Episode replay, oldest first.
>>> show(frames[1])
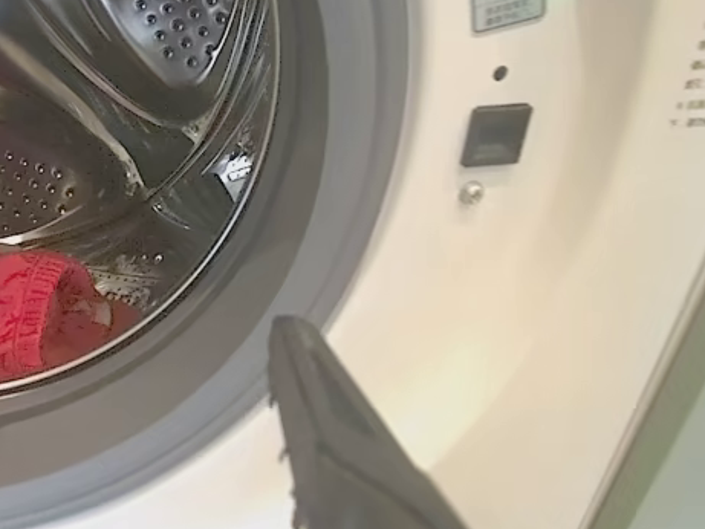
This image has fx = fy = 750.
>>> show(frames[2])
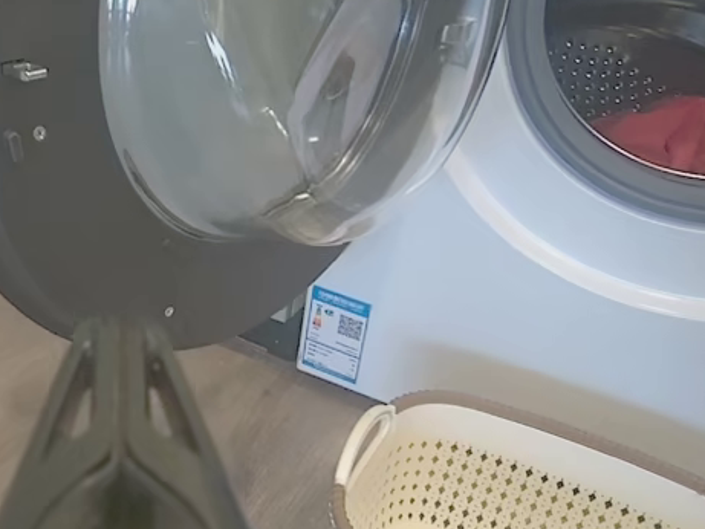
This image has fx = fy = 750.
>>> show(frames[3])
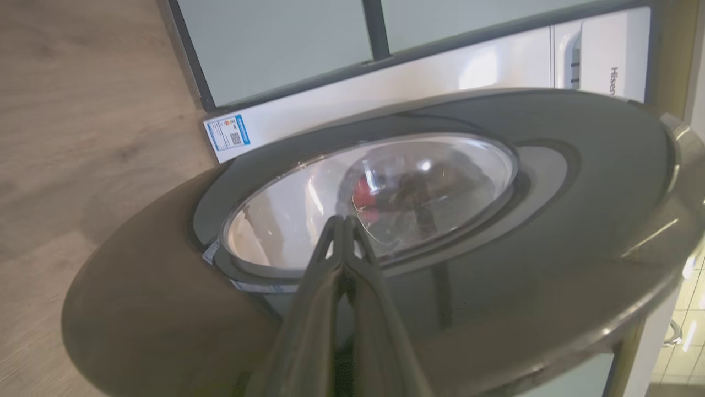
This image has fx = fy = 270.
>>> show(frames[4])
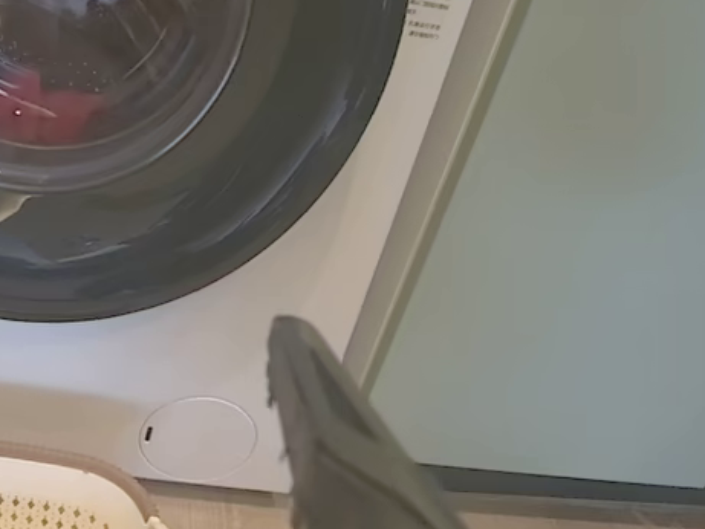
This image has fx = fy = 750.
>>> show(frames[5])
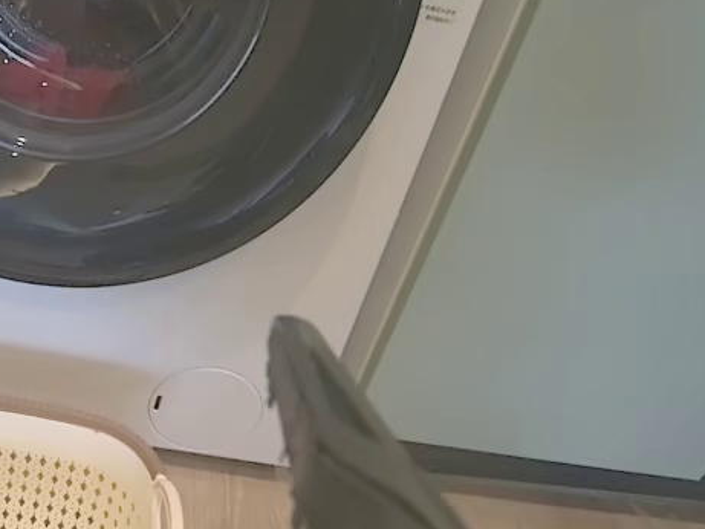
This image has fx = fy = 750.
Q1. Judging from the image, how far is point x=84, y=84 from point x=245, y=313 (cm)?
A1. ~24.8 centimeters.

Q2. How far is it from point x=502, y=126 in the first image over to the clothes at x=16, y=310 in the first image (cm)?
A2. ~26.8 centimeters.

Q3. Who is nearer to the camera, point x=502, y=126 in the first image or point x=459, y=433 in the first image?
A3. Point x=502, y=126 in the first image.

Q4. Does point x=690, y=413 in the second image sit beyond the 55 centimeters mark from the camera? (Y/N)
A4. Y.

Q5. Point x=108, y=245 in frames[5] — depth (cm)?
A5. ~56.6 centimeters.

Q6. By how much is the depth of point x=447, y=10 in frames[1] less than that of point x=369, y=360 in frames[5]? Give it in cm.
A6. 50.0 centimeters.

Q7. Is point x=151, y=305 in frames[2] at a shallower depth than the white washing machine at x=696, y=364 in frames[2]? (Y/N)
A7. Y.

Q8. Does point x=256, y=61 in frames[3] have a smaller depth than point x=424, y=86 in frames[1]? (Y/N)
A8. N.

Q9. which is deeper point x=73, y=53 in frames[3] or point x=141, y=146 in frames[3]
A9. Point x=141, y=146 in frames[3].

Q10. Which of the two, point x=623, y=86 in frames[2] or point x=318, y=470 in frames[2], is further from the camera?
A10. Point x=318, y=470 in frames[2].

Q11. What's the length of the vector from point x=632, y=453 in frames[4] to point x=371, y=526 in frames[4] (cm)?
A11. ~84.5 centimeters.

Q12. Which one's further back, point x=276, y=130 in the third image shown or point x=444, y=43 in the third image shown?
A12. Point x=276, y=130 in the third image shown.

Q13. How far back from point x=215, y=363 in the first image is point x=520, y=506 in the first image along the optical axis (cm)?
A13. ~9.0 centimeters.

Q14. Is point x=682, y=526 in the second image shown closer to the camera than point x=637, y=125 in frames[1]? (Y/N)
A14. N.

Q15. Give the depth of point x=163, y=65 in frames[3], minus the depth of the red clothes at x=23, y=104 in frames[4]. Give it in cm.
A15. 9.0 centimeters.

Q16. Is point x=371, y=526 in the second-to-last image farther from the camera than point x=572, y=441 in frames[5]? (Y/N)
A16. N.

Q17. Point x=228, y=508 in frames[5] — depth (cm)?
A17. ~75.2 centimeters.

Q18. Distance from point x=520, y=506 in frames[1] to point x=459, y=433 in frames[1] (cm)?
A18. ~7.4 centimeters.

